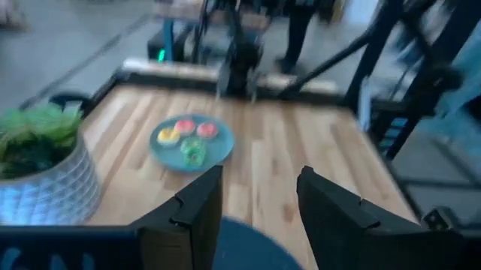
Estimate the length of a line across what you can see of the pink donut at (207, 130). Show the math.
True span ≈ 4.9 cm
Opposite edges: (197, 130), (217, 130)
Span in the image = 217 - 197 = 20 px
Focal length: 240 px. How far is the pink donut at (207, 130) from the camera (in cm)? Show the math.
Depth = focal length × true span / span in the image = 240 × 4.9 / 20 = 58.8 cm
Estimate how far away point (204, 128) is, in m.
0.59
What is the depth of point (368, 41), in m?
0.69
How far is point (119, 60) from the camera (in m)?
2.93
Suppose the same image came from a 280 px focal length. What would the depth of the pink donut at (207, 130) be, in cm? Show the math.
Depth = focal length × true span / span in the image = 280 × 4.9 / 20 = 68.6 cm
